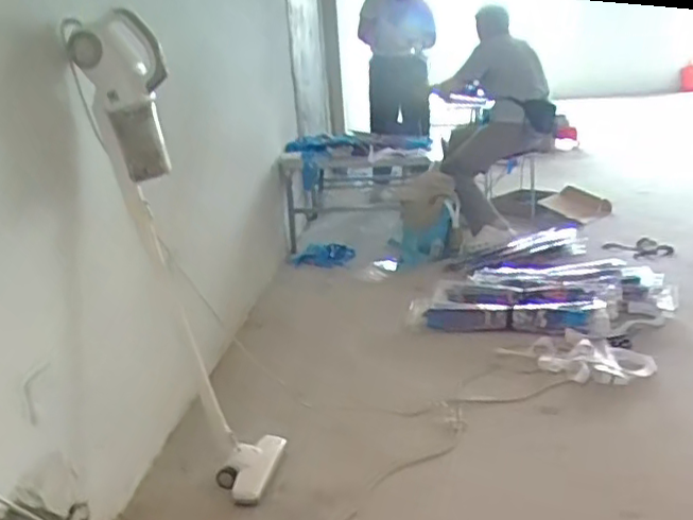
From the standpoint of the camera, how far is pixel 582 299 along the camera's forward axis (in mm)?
2145

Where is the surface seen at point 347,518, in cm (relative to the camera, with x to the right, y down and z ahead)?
(0.2, 54.1, 142.0)

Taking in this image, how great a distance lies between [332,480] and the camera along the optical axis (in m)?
1.52

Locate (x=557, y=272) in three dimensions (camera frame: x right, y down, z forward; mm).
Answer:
(774, 45, 2489)

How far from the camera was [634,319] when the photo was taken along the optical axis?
2093 millimetres

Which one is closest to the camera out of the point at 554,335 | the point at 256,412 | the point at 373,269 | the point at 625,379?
the point at 256,412

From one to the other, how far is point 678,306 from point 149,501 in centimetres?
169.0

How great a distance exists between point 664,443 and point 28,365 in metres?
1.23

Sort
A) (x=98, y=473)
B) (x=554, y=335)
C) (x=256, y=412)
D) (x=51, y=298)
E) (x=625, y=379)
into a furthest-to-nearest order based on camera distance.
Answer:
(x=554, y=335), (x=625, y=379), (x=256, y=412), (x=98, y=473), (x=51, y=298)

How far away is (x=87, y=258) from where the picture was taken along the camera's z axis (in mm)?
1385

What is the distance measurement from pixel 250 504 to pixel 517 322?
1.07 meters

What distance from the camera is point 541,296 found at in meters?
2.25

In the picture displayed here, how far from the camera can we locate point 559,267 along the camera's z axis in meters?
2.53

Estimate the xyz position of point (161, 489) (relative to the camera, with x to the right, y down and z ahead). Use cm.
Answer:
(-39.6, 49.3, 145.8)

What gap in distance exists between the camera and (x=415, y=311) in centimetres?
229.0

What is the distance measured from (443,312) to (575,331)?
41.9 centimetres

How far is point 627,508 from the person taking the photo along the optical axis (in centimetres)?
135.1

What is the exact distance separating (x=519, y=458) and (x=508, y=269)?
1018 millimetres

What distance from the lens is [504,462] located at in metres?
1.55

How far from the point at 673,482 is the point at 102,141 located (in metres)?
1.33

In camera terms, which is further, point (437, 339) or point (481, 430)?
point (437, 339)

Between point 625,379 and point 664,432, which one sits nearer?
point 664,432

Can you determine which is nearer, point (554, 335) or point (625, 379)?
point (625, 379)
